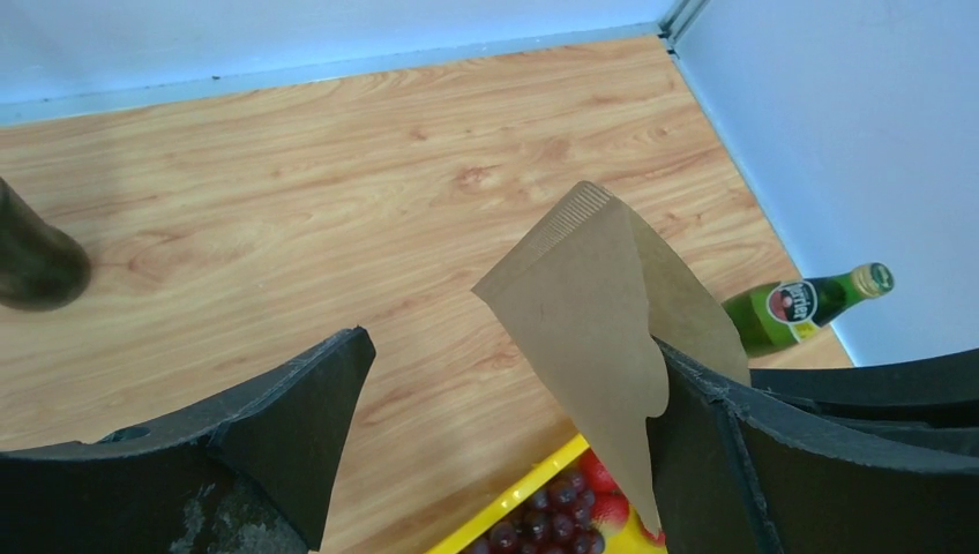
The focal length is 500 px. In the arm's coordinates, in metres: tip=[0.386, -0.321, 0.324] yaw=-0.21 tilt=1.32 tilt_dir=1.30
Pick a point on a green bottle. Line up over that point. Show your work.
Green bottle: at (779, 312)
Spot straight below the gripper: (396, 445)
Offset right in the picture ≈ 0.325 m
Offset up in the picture ≈ 0.117 m
Picture right, in the arm's axes = (cos(yaw), sin(yaw)) = (cos(-0.21), sin(-0.21)) = (0.978, -0.208)
Picture up, in the arm's axes = (-sin(yaw), cos(yaw)) = (0.208, 0.978)
Move = offset right × picture right + offset up × picture up = 0.325 × (0.978, -0.208) + 0.117 × (0.208, 0.978) = (0.342, 0.047) m
Target = tip + move = (0.386, -0.321) + (0.342, 0.047) = (0.728, -0.274) m
Length of the move = √(0.342² + 0.047²) = 0.345 m
Already lined up (within 0.02 m)? 0.345 ≥ 0.02, so no
